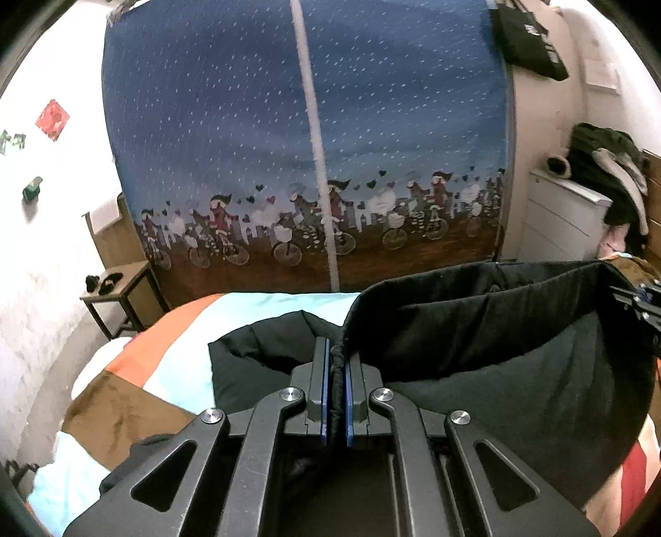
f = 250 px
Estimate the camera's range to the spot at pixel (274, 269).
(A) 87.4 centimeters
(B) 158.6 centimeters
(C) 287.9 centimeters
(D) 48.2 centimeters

(A)

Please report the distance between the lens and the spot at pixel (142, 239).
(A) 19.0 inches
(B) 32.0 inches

(B)

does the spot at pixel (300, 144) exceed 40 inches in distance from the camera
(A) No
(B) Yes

(A)

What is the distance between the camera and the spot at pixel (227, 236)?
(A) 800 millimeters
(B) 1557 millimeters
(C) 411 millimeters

(A)

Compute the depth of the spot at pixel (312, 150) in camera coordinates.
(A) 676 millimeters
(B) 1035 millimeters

(A)

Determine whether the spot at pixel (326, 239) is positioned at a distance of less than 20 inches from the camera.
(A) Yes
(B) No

(B)

